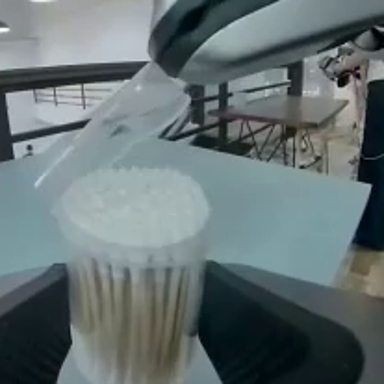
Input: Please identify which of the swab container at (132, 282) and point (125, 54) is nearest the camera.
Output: The swab container at (132, 282)
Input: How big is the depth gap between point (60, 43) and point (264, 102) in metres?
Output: 3.24 m
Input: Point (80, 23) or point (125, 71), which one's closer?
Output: Point (125, 71)
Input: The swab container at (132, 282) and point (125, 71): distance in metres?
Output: 1.19 m
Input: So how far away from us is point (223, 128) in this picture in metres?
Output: 1.87 m
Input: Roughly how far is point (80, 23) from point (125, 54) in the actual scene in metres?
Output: 1.24 m
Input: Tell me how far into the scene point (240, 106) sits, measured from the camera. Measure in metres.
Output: 1.66 m
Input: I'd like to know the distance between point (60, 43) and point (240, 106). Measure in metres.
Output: 5.23 m
